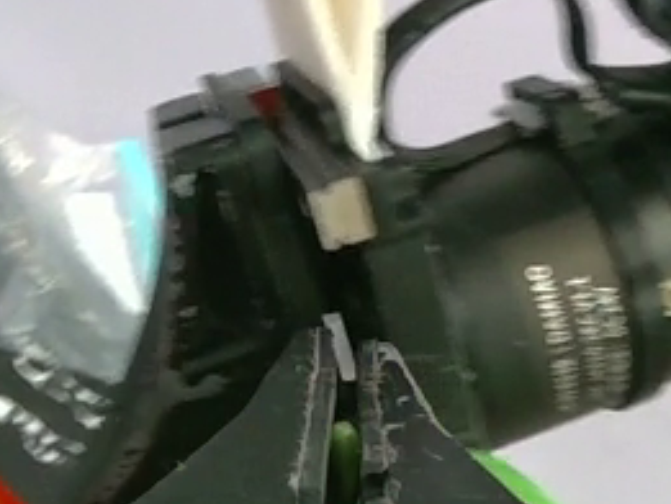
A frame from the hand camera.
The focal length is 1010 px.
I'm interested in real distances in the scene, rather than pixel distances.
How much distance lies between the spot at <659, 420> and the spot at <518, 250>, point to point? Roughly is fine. approx. 59 cm
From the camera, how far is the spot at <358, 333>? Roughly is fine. approx. 16 cm
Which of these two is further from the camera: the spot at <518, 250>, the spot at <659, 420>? the spot at <659, 420>
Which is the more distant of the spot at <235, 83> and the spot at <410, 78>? the spot at <410, 78>
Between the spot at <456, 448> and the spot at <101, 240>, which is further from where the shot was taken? the spot at <101, 240>
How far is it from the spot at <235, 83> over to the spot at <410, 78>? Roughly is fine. approx. 52 cm
